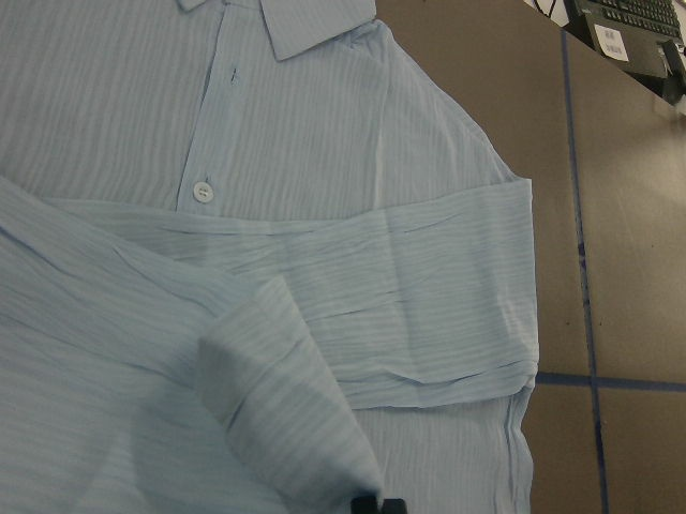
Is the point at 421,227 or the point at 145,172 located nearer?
the point at 145,172

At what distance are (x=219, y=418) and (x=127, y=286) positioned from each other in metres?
0.090

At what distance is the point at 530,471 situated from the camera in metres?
0.385

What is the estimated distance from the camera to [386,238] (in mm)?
356

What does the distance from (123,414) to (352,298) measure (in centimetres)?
15.1

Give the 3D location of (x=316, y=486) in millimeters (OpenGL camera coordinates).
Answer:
(-10, -82, -180)

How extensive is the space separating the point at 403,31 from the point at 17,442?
0.386m

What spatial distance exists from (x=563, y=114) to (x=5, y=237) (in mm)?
517

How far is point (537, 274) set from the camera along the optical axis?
0.452 metres

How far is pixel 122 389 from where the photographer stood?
0.241 meters

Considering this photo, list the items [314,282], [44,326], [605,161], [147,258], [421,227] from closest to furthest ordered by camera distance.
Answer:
[44,326] → [147,258] → [314,282] → [421,227] → [605,161]

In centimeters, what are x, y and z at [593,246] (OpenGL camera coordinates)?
(25.8, 1.4, -51.5)

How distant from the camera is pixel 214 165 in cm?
29.3

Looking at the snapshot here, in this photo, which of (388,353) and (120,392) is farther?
(388,353)

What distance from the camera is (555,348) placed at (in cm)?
44.4

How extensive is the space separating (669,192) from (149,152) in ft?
2.133

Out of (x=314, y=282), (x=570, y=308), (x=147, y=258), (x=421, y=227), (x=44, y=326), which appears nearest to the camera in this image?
(x=44, y=326)

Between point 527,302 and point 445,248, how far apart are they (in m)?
0.098

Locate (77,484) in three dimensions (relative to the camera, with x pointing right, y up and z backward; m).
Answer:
(-0.119, -0.101, -0.222)

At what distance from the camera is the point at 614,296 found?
20.42 inches

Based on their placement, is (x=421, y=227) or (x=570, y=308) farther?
(x=570, y=308)

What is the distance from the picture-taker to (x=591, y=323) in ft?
1.588

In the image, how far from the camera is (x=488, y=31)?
486 mm
